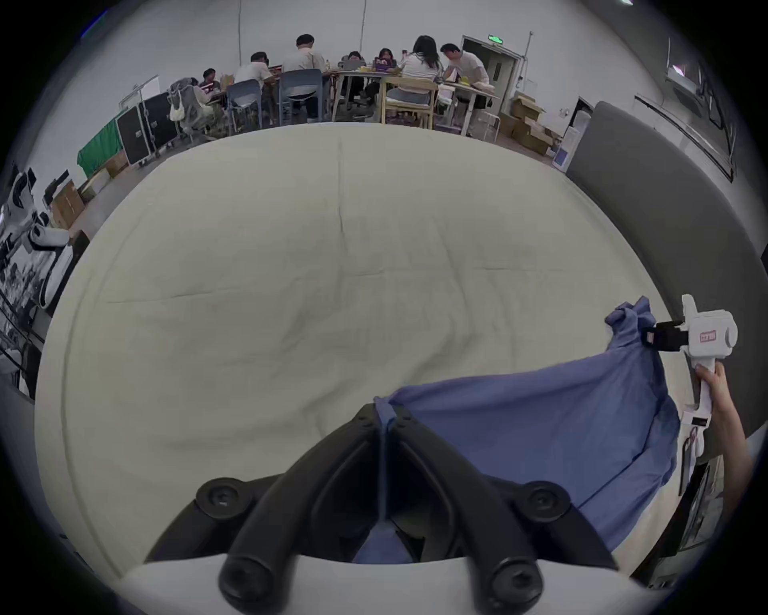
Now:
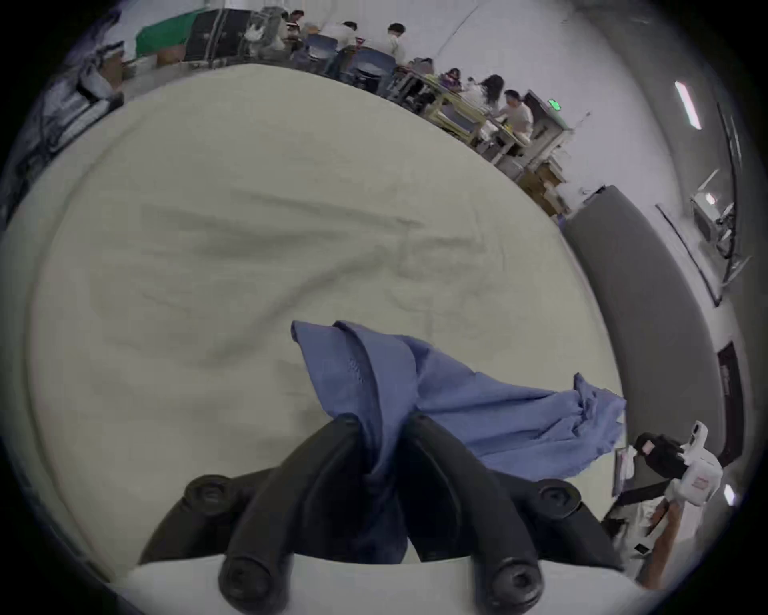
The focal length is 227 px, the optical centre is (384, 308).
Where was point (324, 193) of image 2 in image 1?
[209, 408]
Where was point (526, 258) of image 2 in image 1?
[550, 283]
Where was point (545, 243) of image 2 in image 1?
[564, 218]
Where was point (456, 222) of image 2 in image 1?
[419, 317]
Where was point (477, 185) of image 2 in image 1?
[450, 189]
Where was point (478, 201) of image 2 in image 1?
[455, 225]
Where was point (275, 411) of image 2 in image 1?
out of view
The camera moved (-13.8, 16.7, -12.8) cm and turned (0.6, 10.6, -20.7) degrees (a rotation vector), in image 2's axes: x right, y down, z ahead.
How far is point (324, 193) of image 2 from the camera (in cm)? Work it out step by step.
Match in image 1: (209, 408)
Lens distortion: too large to triangulate
Depth ≈ 25.1 cm
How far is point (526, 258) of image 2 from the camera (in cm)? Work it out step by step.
Match in image 1: (550, 283)
Lens distortion: too large to triangulate
Depth ≈ 46.5 cm
